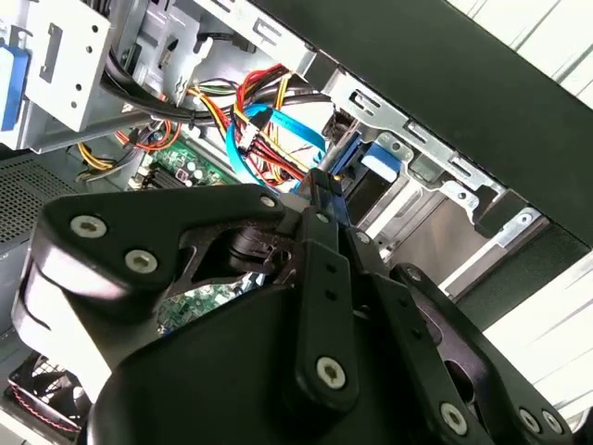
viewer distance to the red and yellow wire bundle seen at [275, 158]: 0.17 m
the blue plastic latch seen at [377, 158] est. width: 0.01 m
